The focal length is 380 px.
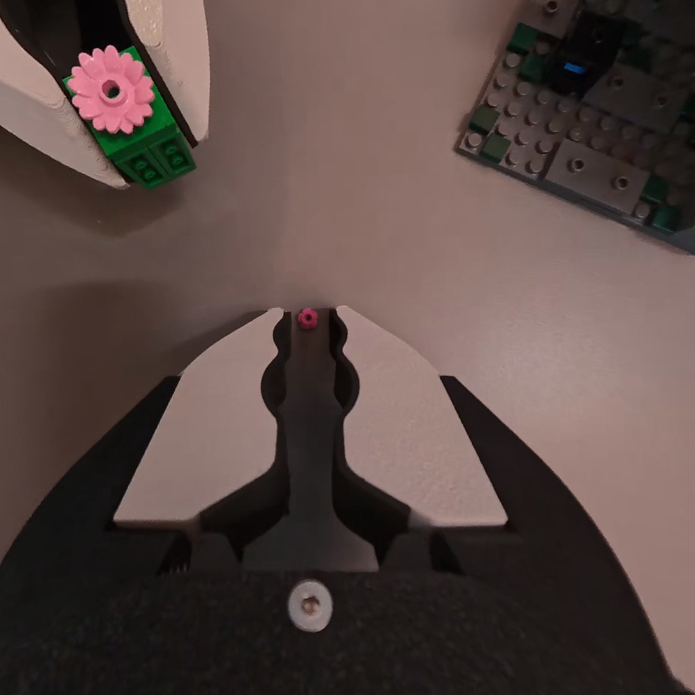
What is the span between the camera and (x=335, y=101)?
147mm

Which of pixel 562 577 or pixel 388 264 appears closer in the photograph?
pixel 562 577

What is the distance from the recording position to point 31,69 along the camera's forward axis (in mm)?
70

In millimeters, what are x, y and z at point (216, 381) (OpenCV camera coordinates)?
(-33, 8, 90)

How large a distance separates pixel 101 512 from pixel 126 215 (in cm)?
12.5

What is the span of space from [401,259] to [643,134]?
0.316 feet

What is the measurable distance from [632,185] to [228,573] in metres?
0.17

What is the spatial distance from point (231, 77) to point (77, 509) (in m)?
0.16

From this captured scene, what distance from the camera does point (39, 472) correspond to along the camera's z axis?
0.14m

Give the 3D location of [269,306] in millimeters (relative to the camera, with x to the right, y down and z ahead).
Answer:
(-32, -16, 146)

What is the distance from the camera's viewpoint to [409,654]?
47mm

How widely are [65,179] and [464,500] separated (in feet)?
0.59

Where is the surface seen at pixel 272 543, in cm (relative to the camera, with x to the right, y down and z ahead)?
(-3.0, 7.5, 14.6)

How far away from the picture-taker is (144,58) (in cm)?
7.6

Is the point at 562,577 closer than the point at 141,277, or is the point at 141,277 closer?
the point at 562,577

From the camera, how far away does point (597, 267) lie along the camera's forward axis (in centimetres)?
15.2

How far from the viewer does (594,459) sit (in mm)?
152

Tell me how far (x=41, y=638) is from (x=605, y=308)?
178 millimetres

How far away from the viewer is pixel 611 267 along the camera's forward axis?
0.498ft

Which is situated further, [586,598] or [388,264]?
[388,264]

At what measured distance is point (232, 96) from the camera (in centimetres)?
14.5
